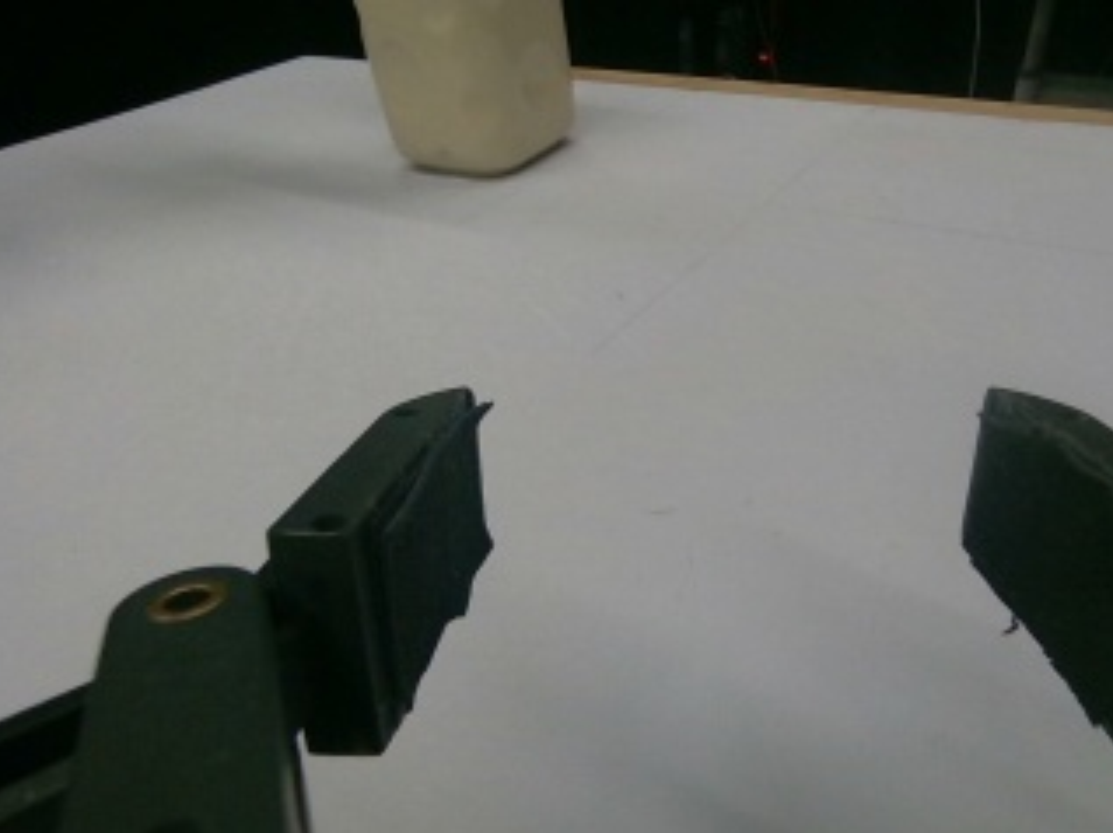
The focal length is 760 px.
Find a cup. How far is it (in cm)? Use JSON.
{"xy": [463, 82], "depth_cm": 34.9}
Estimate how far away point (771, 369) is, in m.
0.234
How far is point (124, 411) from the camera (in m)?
0.243
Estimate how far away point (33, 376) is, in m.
0.264
